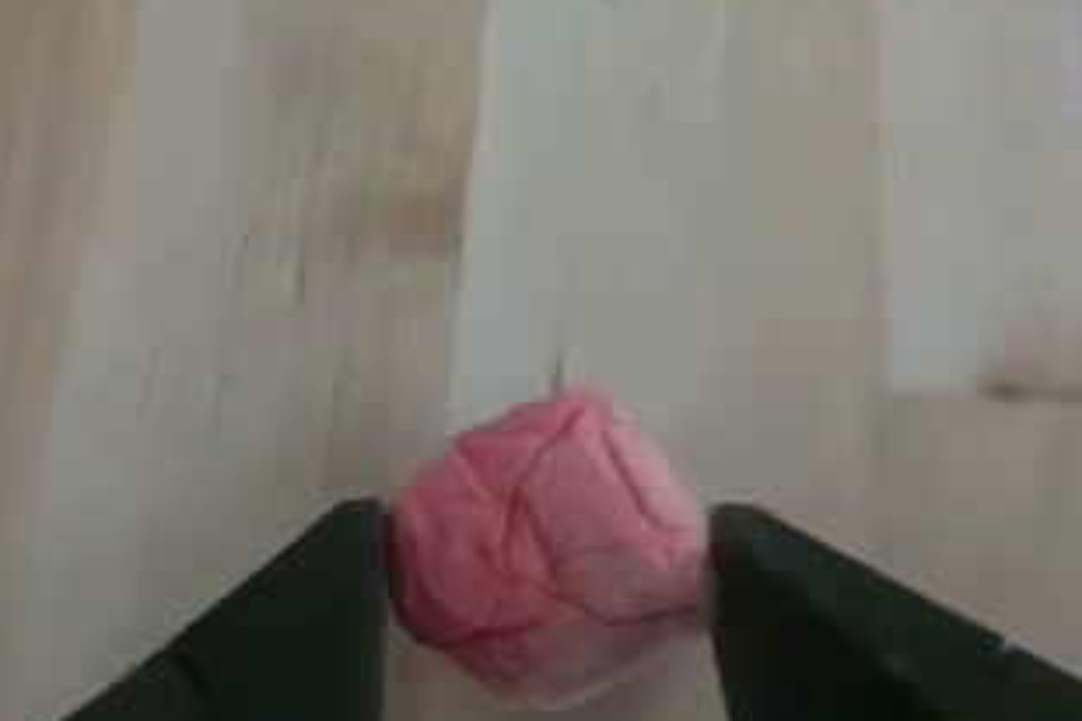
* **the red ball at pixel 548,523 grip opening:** 3 centimeters
